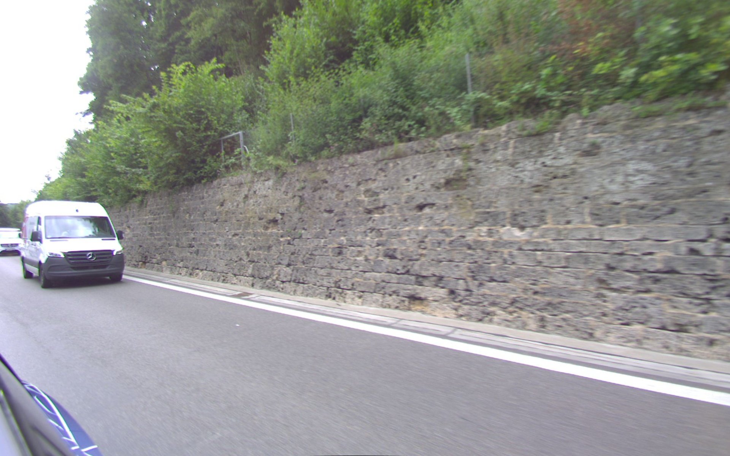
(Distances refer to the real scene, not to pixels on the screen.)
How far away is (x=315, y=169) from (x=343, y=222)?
73.6 inches

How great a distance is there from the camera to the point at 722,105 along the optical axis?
14.6 ft

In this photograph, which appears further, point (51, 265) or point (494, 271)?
point (51, 265)

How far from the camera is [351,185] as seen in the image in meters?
8.20

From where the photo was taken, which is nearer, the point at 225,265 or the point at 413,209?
the point at 413,209

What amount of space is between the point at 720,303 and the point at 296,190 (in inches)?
309

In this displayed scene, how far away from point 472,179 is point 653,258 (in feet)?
8.83

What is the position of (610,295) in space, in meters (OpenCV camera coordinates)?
(3.10, 0.83, 4.68)

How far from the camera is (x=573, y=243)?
5.08 meters

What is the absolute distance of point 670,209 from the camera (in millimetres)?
4519

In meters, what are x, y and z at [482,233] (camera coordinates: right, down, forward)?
(1.93, 0.10, 5.97)

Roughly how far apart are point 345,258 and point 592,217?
173 inches

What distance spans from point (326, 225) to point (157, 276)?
804cm

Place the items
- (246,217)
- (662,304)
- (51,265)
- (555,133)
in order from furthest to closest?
1. (51,265)
2. (246,217)
3. (555,133)
4. (662,304)

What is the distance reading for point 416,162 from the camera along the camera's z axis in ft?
23.7

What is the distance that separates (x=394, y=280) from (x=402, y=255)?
0.46m

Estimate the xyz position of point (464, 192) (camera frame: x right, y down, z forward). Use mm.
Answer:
(1749, -564, 6332)

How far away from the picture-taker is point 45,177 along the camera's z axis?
3339cm

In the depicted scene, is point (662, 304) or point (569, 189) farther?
point (569, 189)

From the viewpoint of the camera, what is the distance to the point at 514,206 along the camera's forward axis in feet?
19.0

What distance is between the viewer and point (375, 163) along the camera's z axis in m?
7.91

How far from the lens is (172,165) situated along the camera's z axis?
14564 millimetres

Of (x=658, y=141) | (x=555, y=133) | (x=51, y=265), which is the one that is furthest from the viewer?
(x=51, y=265)
